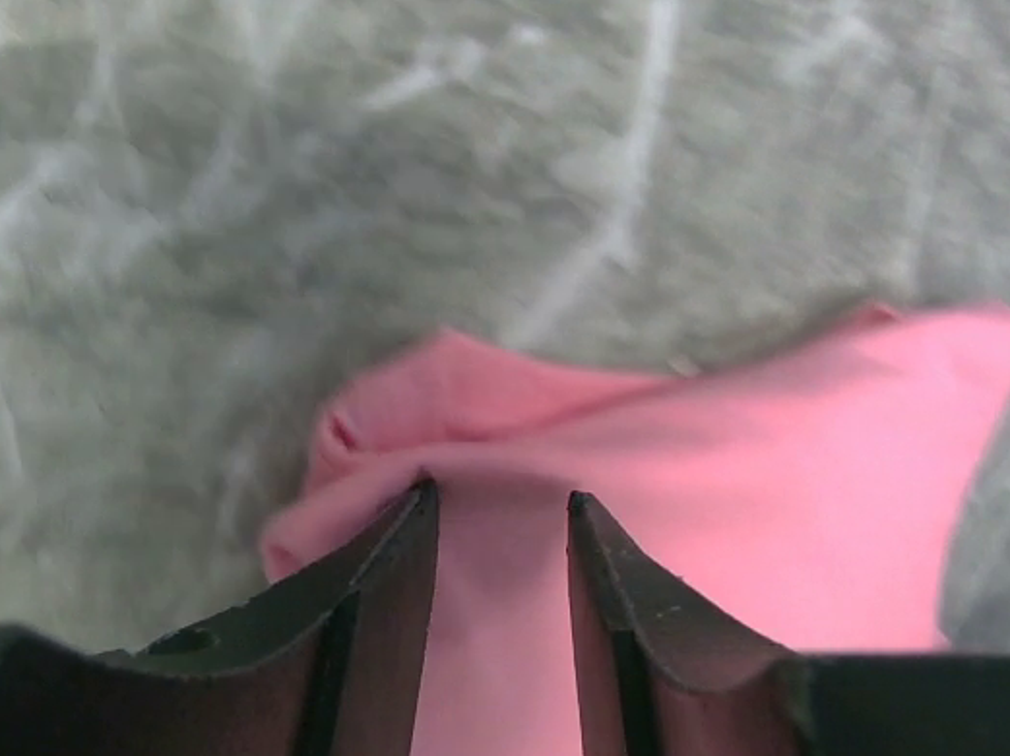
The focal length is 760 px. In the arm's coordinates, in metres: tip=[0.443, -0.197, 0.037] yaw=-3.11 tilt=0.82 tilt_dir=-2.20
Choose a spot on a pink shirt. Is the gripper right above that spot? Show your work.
Pink shirt: pixel (747, 470)
Where the gripper would land: (474, 489)
Gap right in the image ≈ 0.072 m
Gap up in the image ≈ -0.005 m (measured parallel to the ground, though from here the point appears above the landing spot)
Image right, in the arm's axes = (cos(yaw), sin(yaw)) = (cos(-3.11), sin(-3.11)) = (-1.000, -0.032)
Image up, in the arm's axes = (-sin(yaw), cos(yaw)) = (0.032, -1.000)
Move = gap right * image right + gap up * image up = 0.072 * (-1.000, -0.032) + (-0.005) * (0.032, -1.000) = (-0.072, 0.003) m
New position = tip + move = (0.443, -0.197) + (-0.072, 0.003) = (0.371, -0.194) m
Distance to move = sqrt((-0.072)^2 + 0.003^2) = 0.072 m
Lined up (within 0.02 m)? 0.072 >= 0.02, so no
